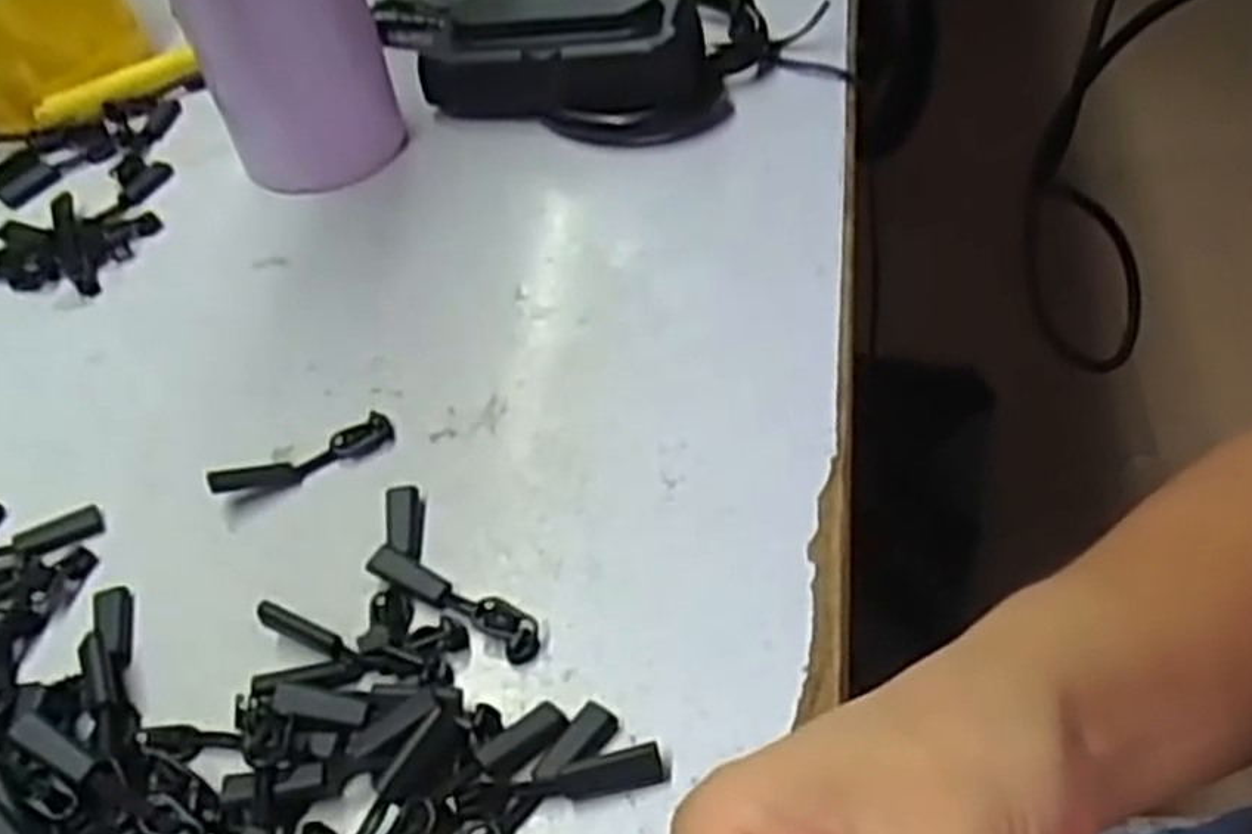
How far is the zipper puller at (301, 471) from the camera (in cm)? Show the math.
Endpoints: (211, 494), (394, 426)
Actual size ≈ 5.8 cm
Apparent size = √((394 - 211)² + (494 - 426)²) = 195 px
Focal length ≈ 1140 px
Depth = focal length · actual size / apparent size = 1140 · 5.8 / 195 = 33.9 cm
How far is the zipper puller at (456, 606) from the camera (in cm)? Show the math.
Endpoints: (376, 550), (539, 653)
Actual size ≈ 5.1 cm
Apparent size = √((539 - 376)² + (653 - 550)²) = 193 px
Depth = focal length · actual size / apparent size = 1140 · 5.1 / 193 = 30.1 cm
